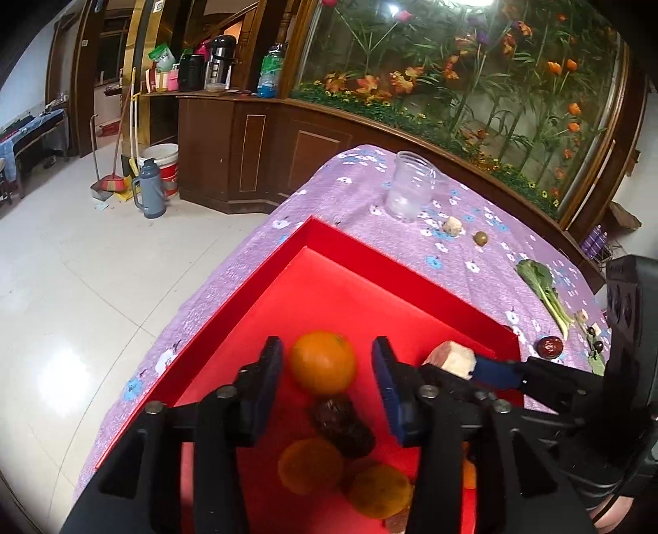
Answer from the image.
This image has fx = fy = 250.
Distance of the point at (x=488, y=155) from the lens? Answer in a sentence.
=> The point at (x=488, y=155) has a depth from the camera of 103.3cm.
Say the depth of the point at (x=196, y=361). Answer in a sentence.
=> The depth of the point at (x=196, y=361) is 12.0cm.
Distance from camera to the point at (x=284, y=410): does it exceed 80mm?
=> Yes.
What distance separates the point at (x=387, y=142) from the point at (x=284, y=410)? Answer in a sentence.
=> The distance separating the point at (x=387, y=142) and the point at (x=284, y=410) is roughly 125.2cm.
